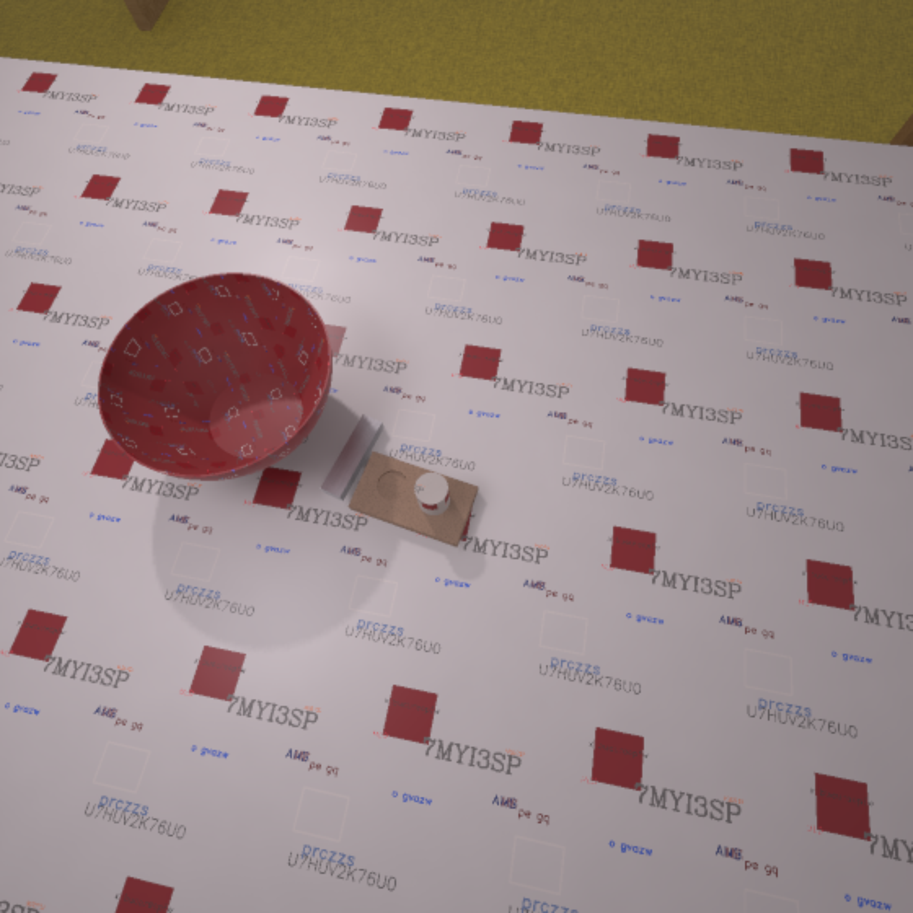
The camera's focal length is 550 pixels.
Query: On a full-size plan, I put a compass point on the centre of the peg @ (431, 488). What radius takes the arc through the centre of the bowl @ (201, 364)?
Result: 24.1 cm
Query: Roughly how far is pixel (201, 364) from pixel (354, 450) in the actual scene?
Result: 21.2 cm
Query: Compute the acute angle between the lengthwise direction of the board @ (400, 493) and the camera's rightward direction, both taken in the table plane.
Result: 20°
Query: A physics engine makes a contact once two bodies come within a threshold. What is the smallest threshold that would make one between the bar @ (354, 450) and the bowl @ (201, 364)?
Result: 4.3 cm
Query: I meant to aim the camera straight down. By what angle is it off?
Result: 21°
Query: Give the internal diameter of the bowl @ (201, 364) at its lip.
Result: 22.9 cm
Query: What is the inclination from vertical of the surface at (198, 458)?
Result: 36°
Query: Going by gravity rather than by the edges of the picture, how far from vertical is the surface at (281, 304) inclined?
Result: 20°
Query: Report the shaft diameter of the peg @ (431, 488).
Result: 3.4 cm
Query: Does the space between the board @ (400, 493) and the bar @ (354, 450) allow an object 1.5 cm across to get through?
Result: No
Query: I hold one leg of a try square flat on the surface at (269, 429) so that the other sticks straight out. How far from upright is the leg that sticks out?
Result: 0°
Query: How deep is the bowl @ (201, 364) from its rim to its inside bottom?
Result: 10.9 cm
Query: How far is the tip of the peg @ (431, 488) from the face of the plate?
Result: 4.2 cm
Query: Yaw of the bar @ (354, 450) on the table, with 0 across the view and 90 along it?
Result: 65°
